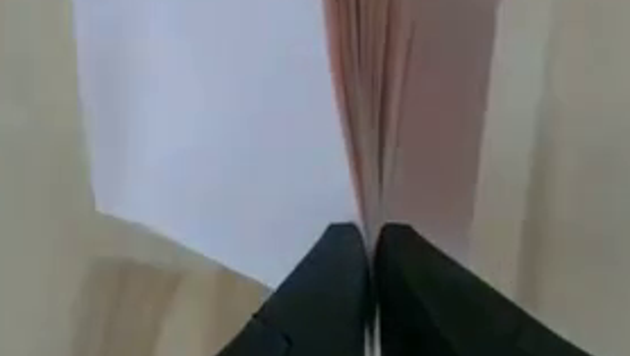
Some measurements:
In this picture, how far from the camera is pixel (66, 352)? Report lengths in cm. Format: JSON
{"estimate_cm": 25}
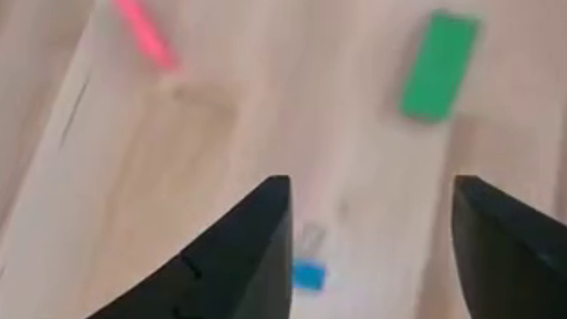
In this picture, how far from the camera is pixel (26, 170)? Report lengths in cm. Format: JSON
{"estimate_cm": 27}
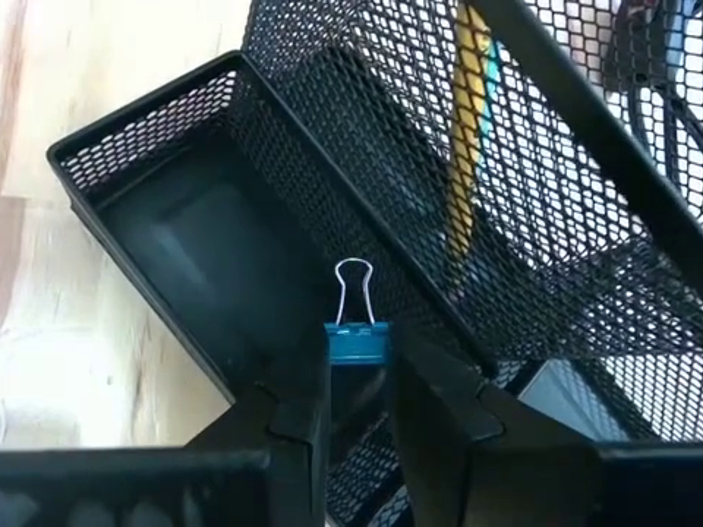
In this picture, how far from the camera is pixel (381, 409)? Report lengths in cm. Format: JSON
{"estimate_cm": 15}
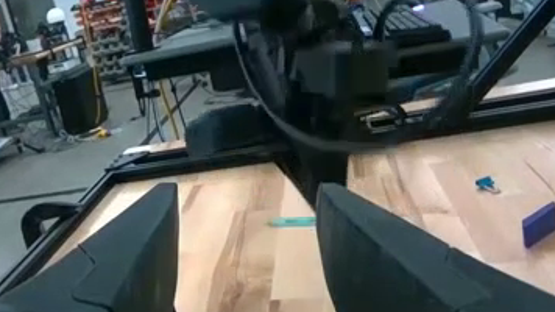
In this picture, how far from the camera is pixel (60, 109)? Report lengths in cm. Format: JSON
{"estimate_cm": 367}
